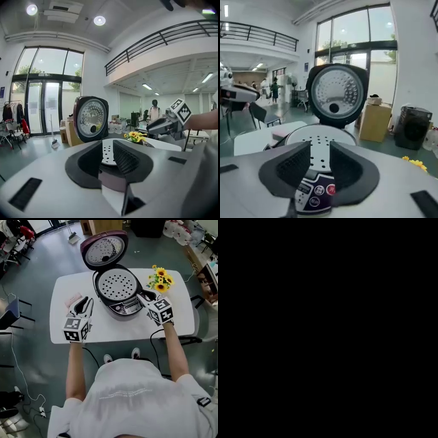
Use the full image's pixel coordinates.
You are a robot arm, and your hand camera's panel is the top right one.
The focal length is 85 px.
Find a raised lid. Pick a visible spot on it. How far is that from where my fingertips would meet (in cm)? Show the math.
Where the fingertips would meet: pixel (315, 141), depth ≈ 10.7 cm
Raised lid: pixel (337, 93), depth ≈ 37.9 cm
Forward = object depth - fingertip depth = 37.9 - 10.7 = 27.2 cm
Right of the fingertips ≈ 8.2 cm
Down from the fingertips ≈ -8.4 cm
Total distance = √(forward² + right² + down²) = √(27.2² + 8.2² + (-8.4)²) = 29.6 cm
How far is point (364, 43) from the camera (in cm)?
251.3
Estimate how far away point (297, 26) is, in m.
4.091
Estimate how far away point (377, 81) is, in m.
2.520
